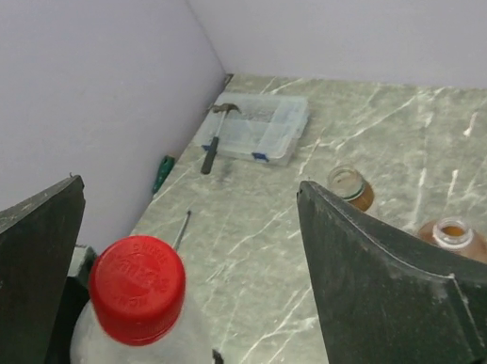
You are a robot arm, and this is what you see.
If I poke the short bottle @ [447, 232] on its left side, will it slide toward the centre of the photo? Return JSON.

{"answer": "no"}

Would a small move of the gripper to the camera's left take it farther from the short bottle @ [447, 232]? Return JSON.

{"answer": "yes"}

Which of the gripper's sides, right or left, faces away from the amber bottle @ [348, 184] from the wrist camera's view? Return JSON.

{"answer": "left"}

